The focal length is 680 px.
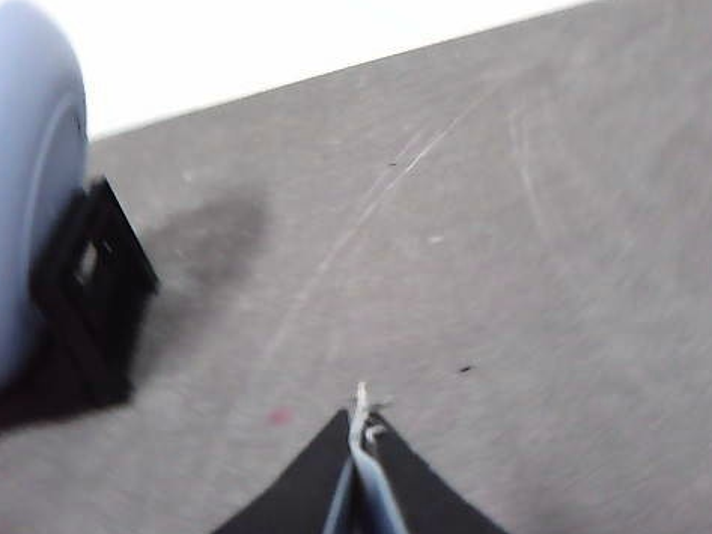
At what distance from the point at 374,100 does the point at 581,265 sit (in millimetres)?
348

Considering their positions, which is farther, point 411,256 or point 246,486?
point 411,256

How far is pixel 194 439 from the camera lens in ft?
1.036

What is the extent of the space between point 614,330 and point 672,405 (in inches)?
1.99

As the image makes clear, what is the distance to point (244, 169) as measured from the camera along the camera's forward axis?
22.96 inches

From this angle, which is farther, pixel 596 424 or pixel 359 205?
pixel 359 205

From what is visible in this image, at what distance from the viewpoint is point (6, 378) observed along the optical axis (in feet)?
1.083

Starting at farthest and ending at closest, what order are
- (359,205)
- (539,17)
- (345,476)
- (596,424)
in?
(539,17) > (359,205) > (596,424) > (345,476)

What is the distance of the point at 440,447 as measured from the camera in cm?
27.6

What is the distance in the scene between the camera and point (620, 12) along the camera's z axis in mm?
684

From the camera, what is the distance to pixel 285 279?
417mm

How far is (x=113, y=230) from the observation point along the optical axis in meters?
0.412

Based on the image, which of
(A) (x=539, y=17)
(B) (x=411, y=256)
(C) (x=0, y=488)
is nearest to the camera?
(C) (x=0, y=488)

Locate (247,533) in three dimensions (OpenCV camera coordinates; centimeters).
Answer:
(-1.3, 3.2, 8.2)

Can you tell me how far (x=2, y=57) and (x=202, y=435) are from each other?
185mm

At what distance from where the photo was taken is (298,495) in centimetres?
9.1

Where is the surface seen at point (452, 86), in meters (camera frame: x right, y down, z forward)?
(0.088, -0.165, 0.627)

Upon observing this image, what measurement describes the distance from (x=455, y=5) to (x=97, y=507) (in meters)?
0.629

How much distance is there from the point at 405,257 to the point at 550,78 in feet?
0.890

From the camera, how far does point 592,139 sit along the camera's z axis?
0.469m

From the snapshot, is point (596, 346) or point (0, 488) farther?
point (0, 488)

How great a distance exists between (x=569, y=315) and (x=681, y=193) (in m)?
0.122

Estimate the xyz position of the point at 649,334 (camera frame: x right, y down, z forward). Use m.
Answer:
(0.130, 0.030, 0.299)
